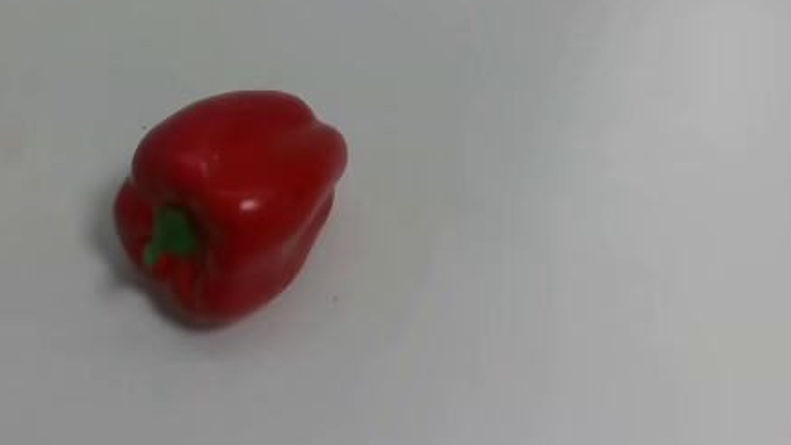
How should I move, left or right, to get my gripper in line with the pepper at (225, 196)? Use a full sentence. From the hand's current position, the pepper at (225, 196) is to the left.
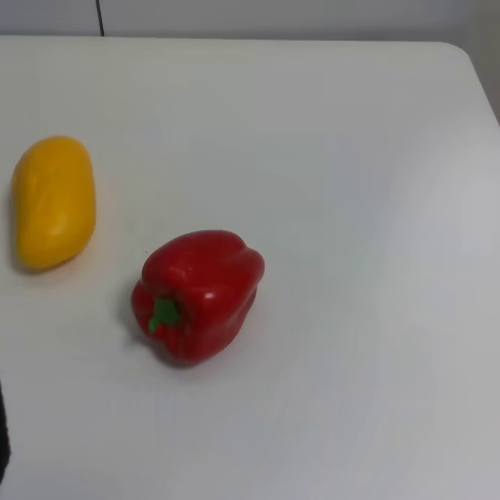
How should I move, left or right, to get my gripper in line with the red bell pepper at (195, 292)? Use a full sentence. From the hand's current position, the red bell pepper at (195, 292) is to the left.
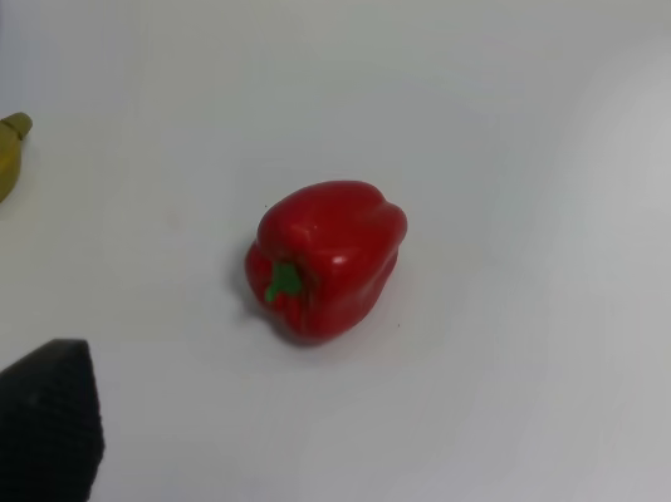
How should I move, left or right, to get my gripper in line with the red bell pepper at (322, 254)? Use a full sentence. From the hand's current position, the red bell pepper at (322, 254) is to the left.
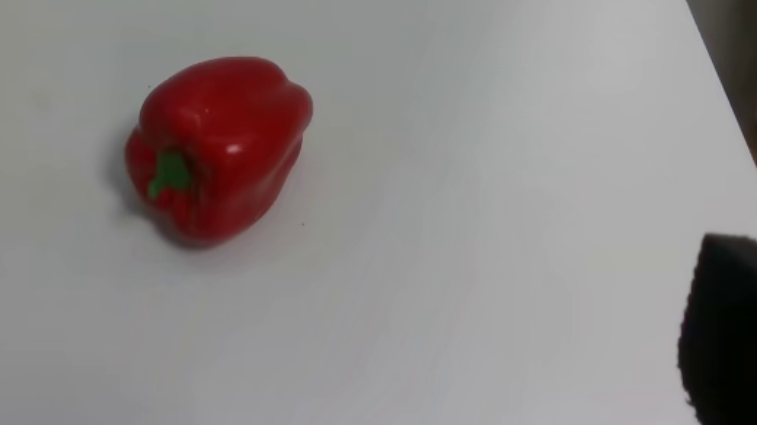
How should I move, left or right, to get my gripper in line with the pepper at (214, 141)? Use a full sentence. From the hand's current position, the pepper at (214, 141) is to the left.
